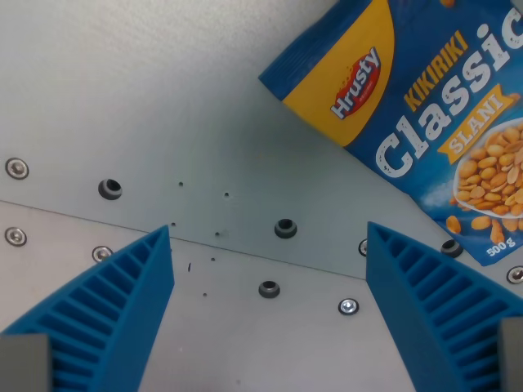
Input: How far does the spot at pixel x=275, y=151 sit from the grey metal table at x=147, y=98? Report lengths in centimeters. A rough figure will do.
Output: 10 centimeters
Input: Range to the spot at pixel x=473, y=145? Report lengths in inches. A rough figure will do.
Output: 13 inches
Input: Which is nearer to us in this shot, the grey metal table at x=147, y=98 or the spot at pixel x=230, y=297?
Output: the grey metal table at x=147, y=98
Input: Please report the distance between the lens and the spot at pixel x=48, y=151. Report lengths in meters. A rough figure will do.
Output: 0.37 meters
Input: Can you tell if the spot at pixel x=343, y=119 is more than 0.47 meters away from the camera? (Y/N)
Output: N
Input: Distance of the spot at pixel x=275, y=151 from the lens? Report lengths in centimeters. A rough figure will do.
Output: 37 centimeters
